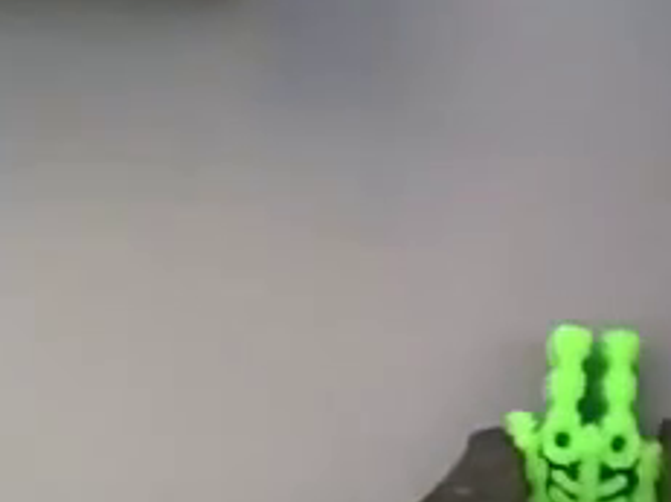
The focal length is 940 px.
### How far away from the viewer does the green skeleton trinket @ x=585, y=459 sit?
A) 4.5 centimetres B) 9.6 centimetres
B

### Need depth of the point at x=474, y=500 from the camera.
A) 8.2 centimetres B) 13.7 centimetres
A

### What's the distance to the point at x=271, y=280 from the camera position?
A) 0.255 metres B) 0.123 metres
B

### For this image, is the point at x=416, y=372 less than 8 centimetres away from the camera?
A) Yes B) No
B

